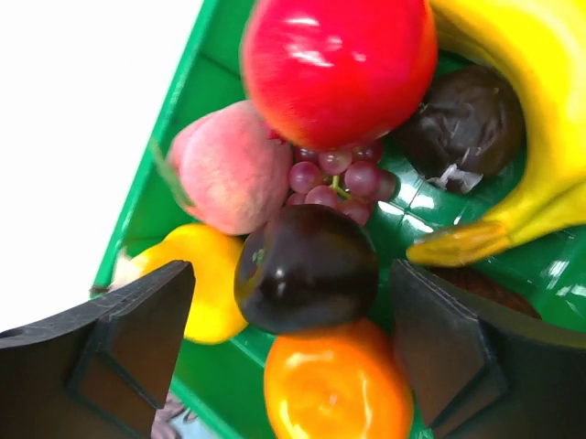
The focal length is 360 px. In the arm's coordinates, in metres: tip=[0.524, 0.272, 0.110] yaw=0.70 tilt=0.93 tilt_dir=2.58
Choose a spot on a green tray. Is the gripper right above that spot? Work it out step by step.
Green tray: pixel (218, 379)
Spot straight below the gripper: (284, 263)
Error right in the image ≈ -0.069 m
Error up in the image ≈ -0.082 m
Image right, in the arm's axes = (cos(yaw), sin(yaw)) = (cos(0.70), sin(0.70)) = (0.765, 0.644)
Image up, in the arm's axes = (-sin(yaw), cos(yaw)) = (-0.644, 0.765)
Move = error right × image right + error up × image up = -0.069 × (0.765, 0.644) + (-0.082) × (-0.644, 0.765) = (0.000, -0.107) m
New position = tip + move = (0.524, 0.272) + (0.000, -0.107) = (0.524, 0.165) m
Length of the move = √(0.000² + (-0.107)²) = 0.107 m
Lined up (within 0.02 m)? 0.107 ≥ 0.02, so no
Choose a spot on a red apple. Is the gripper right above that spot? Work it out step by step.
Red apple: pixel (336, 72)
Spot straight below the gripper: (284, 263)
Error right in the image ≈ 0.026 m
Error up in the image ≈ 0.071 m
Image right, in the arm's axes = (cos(yaw), sin(yaw)) = (cos(0.70), sin(0.70)) = (0.765, 0.644)
Image up, in the arm's axes = (-sin(yaw), cos(yaw)) = (-0.644, 0.765)
Move = error right × image right + error up × image up = 0.026 × (0.765, 0.644) + 0.071 × (-0.644, 0.765) = (-0.026, 0.071) m
New position = tip + move = (0.524, 0.272) + (-0.026, 0.071) = (0.498, 0.343) m
Length of the move = √((-0.026)² + 0.071²) = 0.076 m
Lined up (within 0.02 m)? 0.076 ≥ 0.02, so no
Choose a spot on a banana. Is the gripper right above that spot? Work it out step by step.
Banana: pixel (532, 40)
Spot straight below the gripper: (284, 263)
Error right in the image ≈ 0.091 m
Error up in the image ≈ 0.083 m
Image right, in the arm's axes = (cos(yaw), sin(yaw)) = (cos(0.70), sin(0.70)) = (0.765, 0.644)
Image up, in the arm's axes = (-sin(yaw), cos(yaw)) = (-0.644, 0.765)
Move = error right × image right + error up × image up = 0.091 × (0.765, 0.644) + 0.083 × (-0.644, 0.765) = (0.016, 0.122) m
New position = tip + move = (0.524, 0.272) + (0.016, 0.122) = (0.540, 0.394) m
Length of the move = √(0.016² + 0.122²) = 0.123 m
Lined up (within 0.02 m)? 0.123 ≥ 0.02, so no
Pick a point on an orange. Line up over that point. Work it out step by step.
Orange: pixel (336, 384)
Spot straight below the gripper: (284, 263)
Error right in the image ≈ 0.013 m
Error up in the image ≈ -0.062 m
Image right, in the arm's axes = (cos(yaw), sin(yaw)) = (cos(0.70), sin(0.70)) = (0.765, 0.644)
Image up, in the arm's axes = (-sin(yaw), cos(yaw)) = (-0.644, 0.765)
Move = error right × image right + error up × image up = 0.013 × (0.765, 0.644) + (-0.062) × (-0.644, 0.765) = (0.050, -0.039) m
New position = tip + move = (0.524, 0.272) + (0.050, -0.039) = (0.574, 0.233) m
Length of the move = √(0.050² + (-0.039)²) = 0.063 m
Lined up before moving (within 0.02 m)? 0.063 ≥ 0.02, so no
